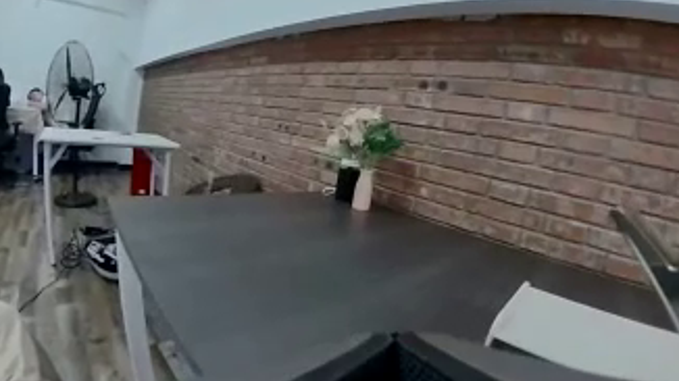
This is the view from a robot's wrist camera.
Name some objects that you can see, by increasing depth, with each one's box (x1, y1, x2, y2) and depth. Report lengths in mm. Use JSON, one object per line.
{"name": "white flower bouquet", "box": [325, 106, 402, 169], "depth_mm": 924}
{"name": "white vase", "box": [352, 169, 375, 212], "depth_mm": 999}
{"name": "black vase", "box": [333, 167, 360, 204], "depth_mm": 1052}
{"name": "black shoe", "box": [85, 239, 119, 281], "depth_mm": 1369}
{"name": "red box", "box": [129, 148, 154, 196], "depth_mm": 2710}

